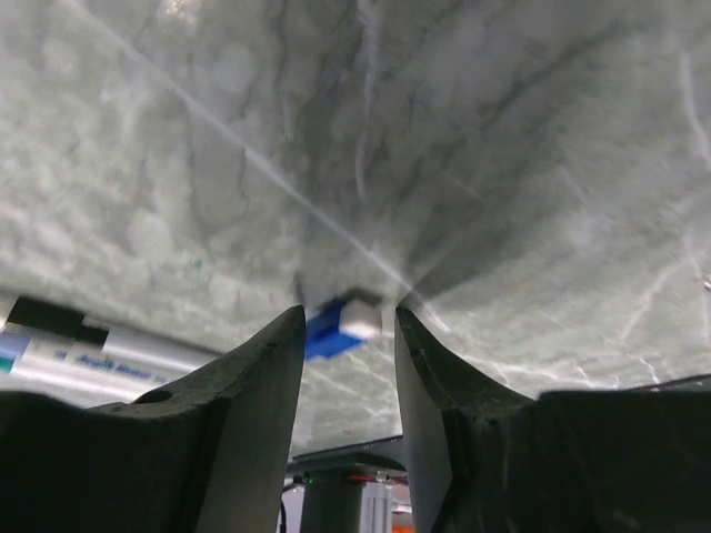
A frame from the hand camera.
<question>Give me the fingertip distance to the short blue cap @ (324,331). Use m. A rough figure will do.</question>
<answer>0.01 m</answer>
